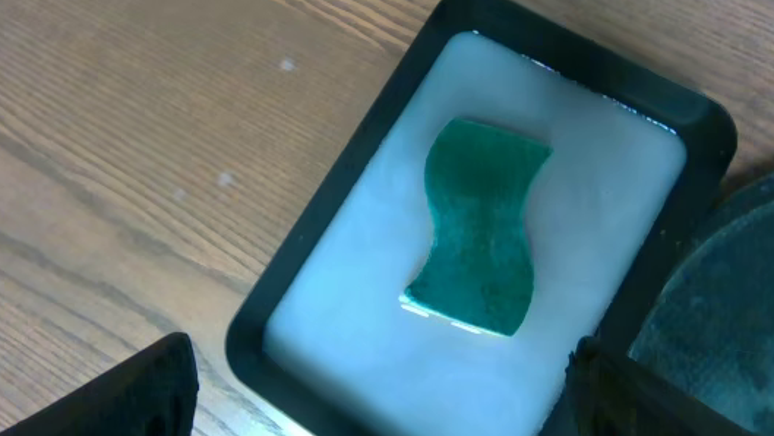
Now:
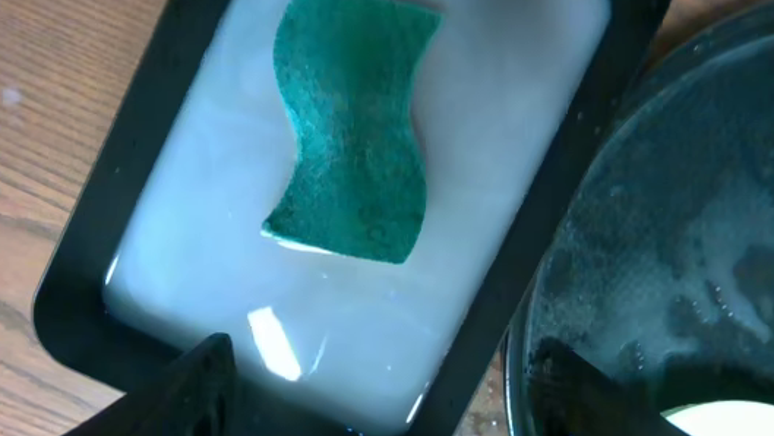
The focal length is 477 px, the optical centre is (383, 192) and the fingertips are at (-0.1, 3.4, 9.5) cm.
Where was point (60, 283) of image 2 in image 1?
[244, 318]
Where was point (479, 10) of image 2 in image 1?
[580, 147]
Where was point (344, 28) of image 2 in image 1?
[480, 152]
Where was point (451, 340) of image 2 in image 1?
[546, 415]
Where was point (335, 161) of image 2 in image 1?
[465, 247]
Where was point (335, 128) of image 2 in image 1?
[467, 222]
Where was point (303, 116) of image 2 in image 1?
[442, 212]
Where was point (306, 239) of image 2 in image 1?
[437, 306]
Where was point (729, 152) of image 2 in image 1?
out of view
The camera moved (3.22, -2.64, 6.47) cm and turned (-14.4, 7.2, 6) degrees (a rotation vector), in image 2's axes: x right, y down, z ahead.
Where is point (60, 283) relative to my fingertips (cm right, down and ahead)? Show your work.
In image 1: (244, 318)
Lens distortion: small
Without the rotation = (244, 318) rotated by (14.4, -7.2, -6) degrees = (191, 215)
Parallax in x = 191 - 60 = 131 px
Pixels from centre = 191 - 383 = -192 px
Depth = (focal length * move right - pixels from centre * move ahead) / parallax = (477 * 3.22 - (-192) * 6.47) / 131 = (1535.94 - (-1242.24)) / 131 = 2778.18 / 131 = 21.2 cm
Right of the camera ≈ -14.5 cm
Down from the camera ≈ 4.1 cm
From the fingertips = (right, down, depth) - fingertips = (-14.5, 4.1, 21.2) - (-0.1, 3.4, 9.5) = (-14.4, 0.7, 11.7) cm
Between the fingers? no
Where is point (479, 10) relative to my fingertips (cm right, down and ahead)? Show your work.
In image 1: (580, 147)
Lens distortion: small
Without the rotation = (580, 147) rotated by (14.4, -7.2, -6) degrees = (510, 7)
Parallax in x = 510 - 479 = 31 px
Pixels from centre = 510 - 383 = 127 px
Depth = (focal length * move right - pixels from centre * move ahead) / parallax = (477 * 3.22 - 127 * 6.47) / 31 = (1535.94 - 821.69) / 31 = 714.25 / 31 = 23.0 cm
Right of the camera = (x - centre x) * depth / focal length = (479 - 383) * 23.0 / 477 = 4.6 cm
Down from the camera = (y - centre y) * depth / focal length = (10 - 192) * 23.0 / 477 = -8.8 cm
From the fingertips = (right, down, depth) - fingertips = (4.6, -8.8, 23.0) - (-0.1, 3.4, 9.5) = (4.7, -12.2, 13.5) cm
Between the fingers? no
